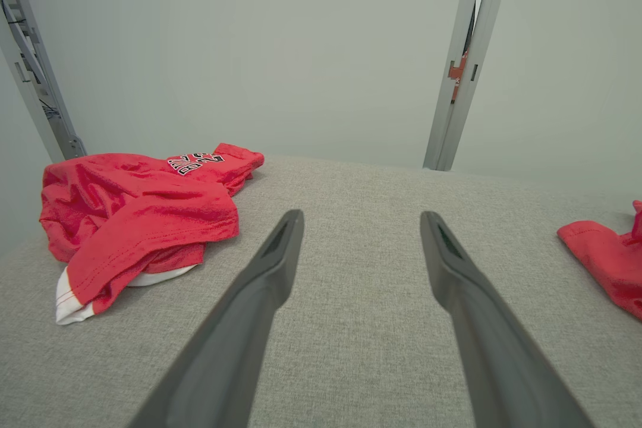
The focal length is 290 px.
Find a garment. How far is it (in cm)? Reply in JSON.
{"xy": [134, 211], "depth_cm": 23.4}
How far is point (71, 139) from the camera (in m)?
0.79
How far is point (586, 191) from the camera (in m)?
0.44
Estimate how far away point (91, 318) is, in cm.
19.9
